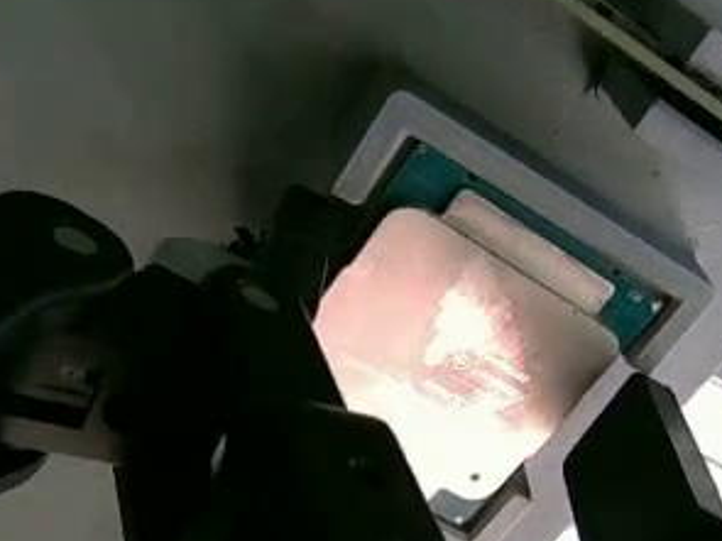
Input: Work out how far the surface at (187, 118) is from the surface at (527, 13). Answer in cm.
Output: 5.1 centimetres
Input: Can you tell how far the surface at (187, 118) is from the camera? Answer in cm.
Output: 14.7 centimetres
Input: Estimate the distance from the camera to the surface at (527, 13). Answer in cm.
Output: 13.9 centimetres
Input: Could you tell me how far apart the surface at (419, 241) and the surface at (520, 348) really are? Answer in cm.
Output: 2.3 centimetres
